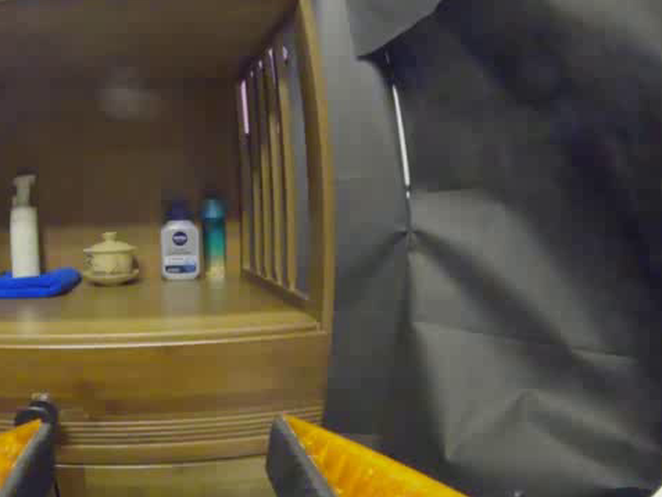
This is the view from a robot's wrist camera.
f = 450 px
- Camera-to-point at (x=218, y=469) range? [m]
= 0.390
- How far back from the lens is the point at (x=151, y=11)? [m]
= 0.396
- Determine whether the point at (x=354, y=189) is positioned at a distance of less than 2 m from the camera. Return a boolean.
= true
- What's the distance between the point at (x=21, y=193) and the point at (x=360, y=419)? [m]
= 0.991
